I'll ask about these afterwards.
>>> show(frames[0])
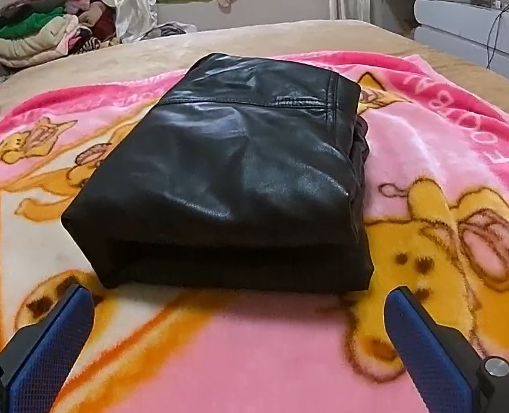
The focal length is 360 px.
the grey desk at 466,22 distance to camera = 1.47 metres
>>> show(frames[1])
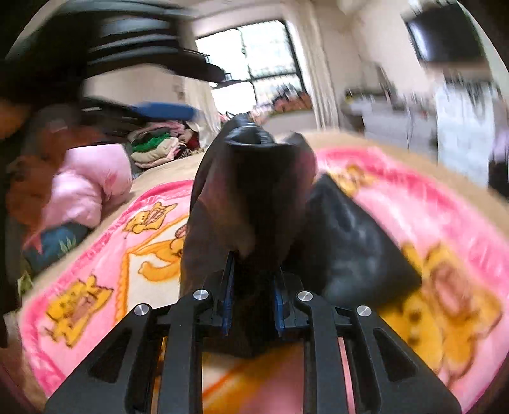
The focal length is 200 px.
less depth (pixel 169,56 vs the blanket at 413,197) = pixel 169,56
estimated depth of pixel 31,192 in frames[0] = 0.41 metres
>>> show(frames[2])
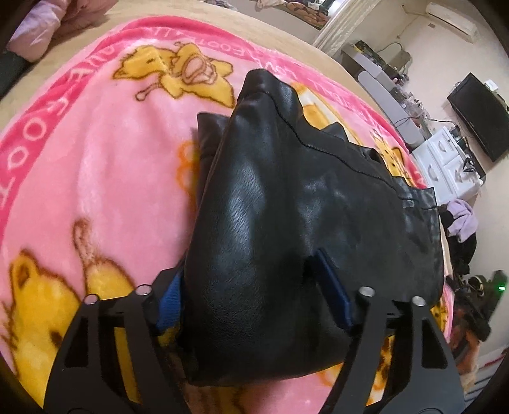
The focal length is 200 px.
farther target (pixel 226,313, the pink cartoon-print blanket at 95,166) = the pink cartoon-print blanket at 95,166
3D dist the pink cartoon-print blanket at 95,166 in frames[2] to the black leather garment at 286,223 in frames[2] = 0.15 metres
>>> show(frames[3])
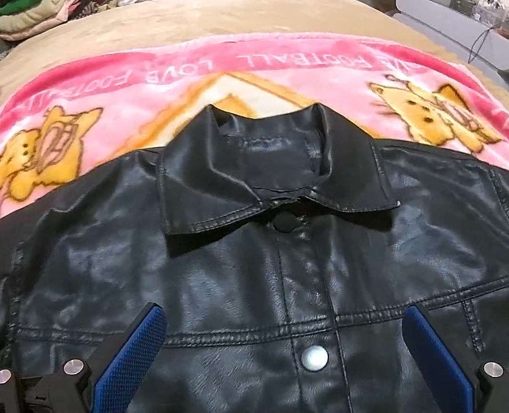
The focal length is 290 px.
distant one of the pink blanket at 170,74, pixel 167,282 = the pink blanket at 170,74
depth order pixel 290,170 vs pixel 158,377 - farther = pixel 290,170
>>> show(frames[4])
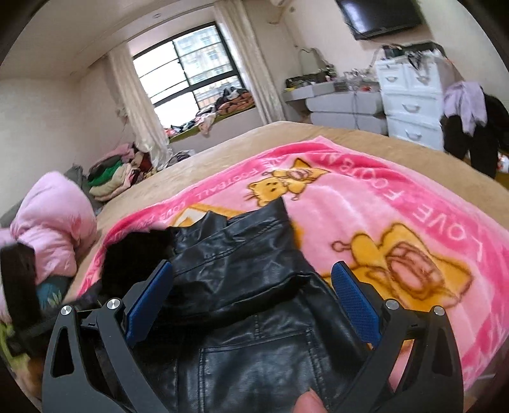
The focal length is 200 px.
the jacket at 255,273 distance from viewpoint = 0.25 metres
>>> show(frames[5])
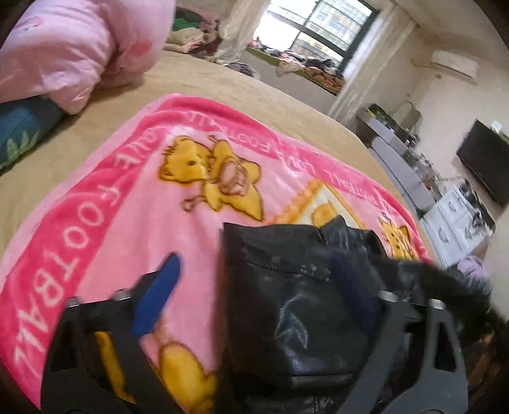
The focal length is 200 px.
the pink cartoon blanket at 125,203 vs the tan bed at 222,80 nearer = the pink cartoon blanket
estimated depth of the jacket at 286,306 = 0.18 metres
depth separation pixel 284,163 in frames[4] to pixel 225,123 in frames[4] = 2.06 metres
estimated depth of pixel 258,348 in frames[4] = 0.17 metres
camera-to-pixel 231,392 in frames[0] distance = 0.18 metres
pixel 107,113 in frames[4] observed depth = 2.11 metres
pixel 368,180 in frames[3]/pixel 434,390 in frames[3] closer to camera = pixel 434,390 in frames[3]
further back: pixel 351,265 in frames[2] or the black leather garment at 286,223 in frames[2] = pixel 351,265 in frames[2]
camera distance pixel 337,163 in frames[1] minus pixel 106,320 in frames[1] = 0.37 metres
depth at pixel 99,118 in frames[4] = 2.09 metres
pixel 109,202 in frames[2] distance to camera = 0.11 metres
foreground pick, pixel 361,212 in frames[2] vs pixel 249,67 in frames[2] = pixel 361,212 in frames[2]
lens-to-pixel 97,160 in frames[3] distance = 0.28 metres
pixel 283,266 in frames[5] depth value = 0.23 metres
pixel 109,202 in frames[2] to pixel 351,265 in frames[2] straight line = 0.19 metres
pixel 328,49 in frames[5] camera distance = 2.31 metres
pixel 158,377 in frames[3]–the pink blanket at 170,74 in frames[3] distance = 0.43 metres
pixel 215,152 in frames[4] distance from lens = 1.36 metres
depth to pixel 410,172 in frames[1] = 0.35 metres
